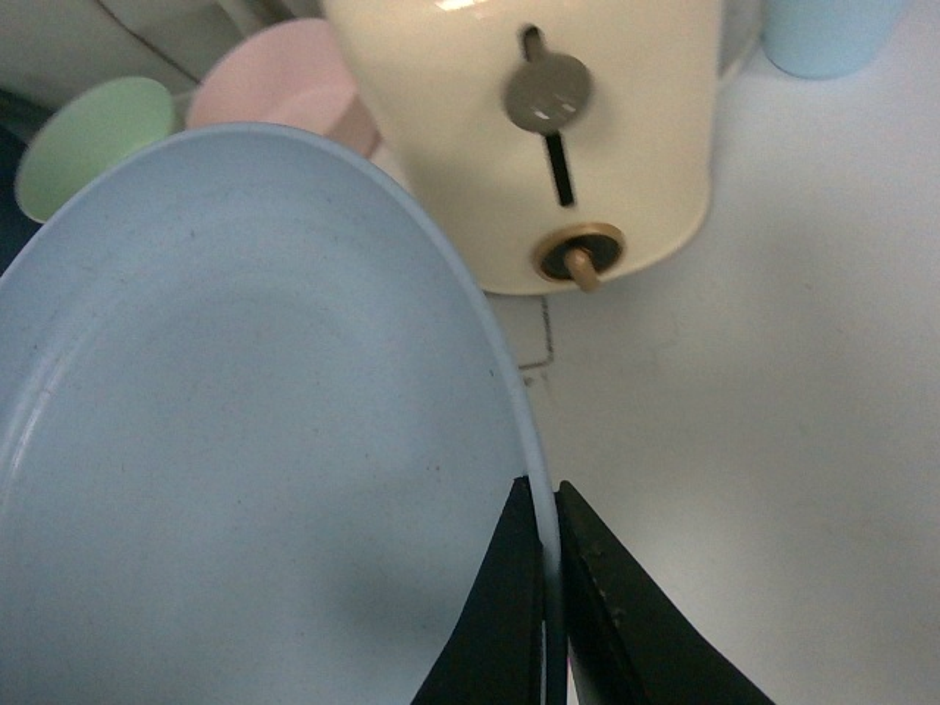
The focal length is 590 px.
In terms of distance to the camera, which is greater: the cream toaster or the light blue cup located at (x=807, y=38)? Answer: light blue cup
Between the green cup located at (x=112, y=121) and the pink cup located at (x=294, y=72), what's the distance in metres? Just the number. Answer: 0.138
